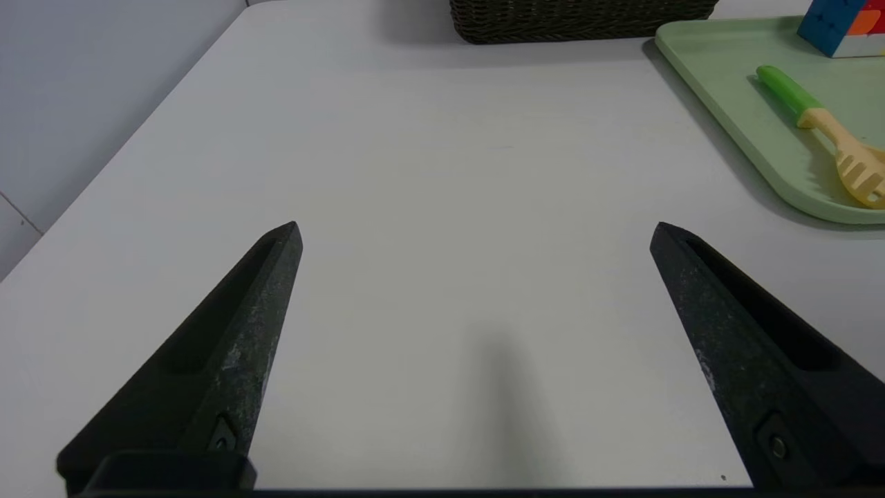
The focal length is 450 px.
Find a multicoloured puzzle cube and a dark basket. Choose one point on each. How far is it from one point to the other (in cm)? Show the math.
Multicoloured puzzle cube: pixel (843, 23), depth ≈ 35.2 cm
Dark basket: pixel (493, 21), depth ≈ 39.9 cm
Gap across the image ≈ 27.4 cm
Depth gap = 39.9 − 35.2 = 4.7 cm
Distance = √(gap across the image² + depth gap²) = √(27.4² + 4.7²) = 27.8 cm
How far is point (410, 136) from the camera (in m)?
0.314
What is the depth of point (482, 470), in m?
0.163
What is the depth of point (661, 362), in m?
0.187
